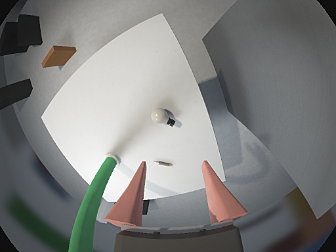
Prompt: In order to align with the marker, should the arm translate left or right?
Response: left

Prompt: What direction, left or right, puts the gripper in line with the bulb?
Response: left

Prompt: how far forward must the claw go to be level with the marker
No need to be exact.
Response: 0.26 metres

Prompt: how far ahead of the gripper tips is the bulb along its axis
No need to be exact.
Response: 0.26 metres

